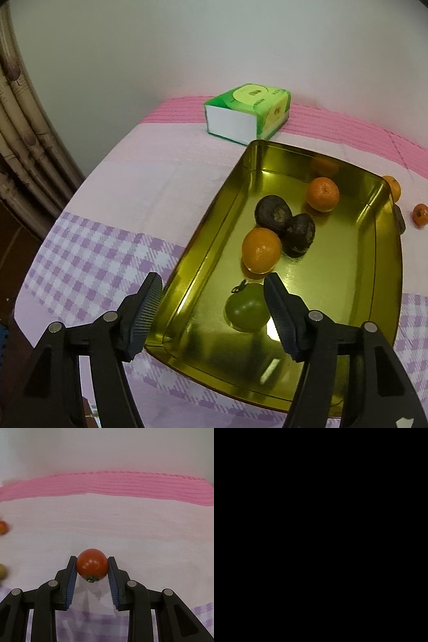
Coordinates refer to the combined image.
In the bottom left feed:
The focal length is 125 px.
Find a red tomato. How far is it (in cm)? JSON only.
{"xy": [92, 564], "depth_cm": 10.0}
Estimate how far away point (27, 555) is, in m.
0.188
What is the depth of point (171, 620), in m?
0.042
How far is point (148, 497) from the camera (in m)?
0.266
